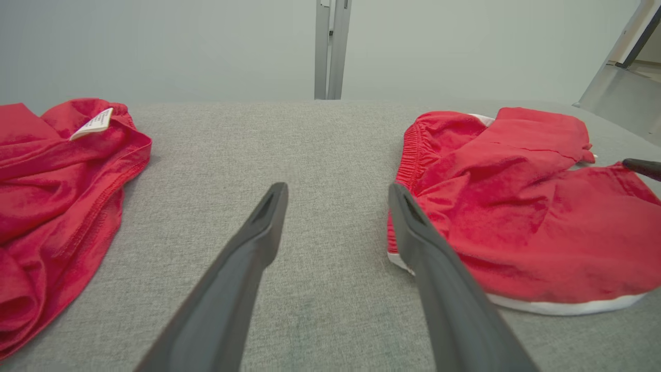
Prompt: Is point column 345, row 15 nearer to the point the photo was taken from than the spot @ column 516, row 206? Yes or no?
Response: No.

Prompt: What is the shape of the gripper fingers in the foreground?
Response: The gripper fingers are long and narrow, with blunt, rounded tips.

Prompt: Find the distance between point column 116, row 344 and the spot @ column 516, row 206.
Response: 27.7 centimeters.

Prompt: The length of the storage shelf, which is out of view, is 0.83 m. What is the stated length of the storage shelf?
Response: 0.83 m

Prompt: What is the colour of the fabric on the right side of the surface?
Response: The fabric on the right is mainly red, with some white along its edges.

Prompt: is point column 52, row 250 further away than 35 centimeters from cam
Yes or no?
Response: No.

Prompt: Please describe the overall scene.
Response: Two pieces of fabric lie on a flat, textured surface, one at the left and one at the right. Two gripper fingers extend from the bottom of the view, and a plain, pale wall with a vertical post stands in the background. Part of a dark object touches the fabric at the right edge.

